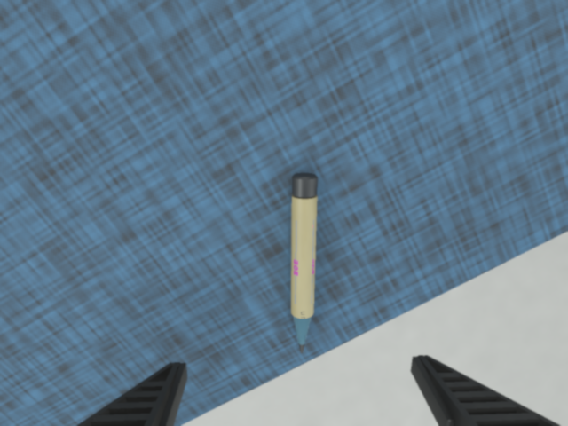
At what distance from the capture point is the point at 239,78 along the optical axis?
0.167 m

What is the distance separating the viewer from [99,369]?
8.45 inches

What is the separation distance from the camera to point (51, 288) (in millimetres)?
196

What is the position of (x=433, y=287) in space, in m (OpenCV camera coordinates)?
(0.091, 0.045, 0.210)

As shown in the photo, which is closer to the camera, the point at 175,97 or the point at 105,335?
the point at 175,97

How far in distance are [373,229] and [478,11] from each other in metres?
0.117

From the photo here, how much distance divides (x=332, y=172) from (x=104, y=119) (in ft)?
0.384

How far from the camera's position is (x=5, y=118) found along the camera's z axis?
6.55 inches

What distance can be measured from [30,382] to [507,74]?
0.324 m

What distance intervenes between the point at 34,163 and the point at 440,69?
20.8 cm

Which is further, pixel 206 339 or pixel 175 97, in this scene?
pixel 206 339

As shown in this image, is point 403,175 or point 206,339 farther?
point 206,339

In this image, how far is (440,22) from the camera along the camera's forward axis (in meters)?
0.165

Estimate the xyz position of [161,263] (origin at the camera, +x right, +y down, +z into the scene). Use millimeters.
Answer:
(-69, 28, 195)

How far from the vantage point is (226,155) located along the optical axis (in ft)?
0.585

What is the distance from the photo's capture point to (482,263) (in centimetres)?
20.7

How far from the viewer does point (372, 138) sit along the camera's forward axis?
18.0cm
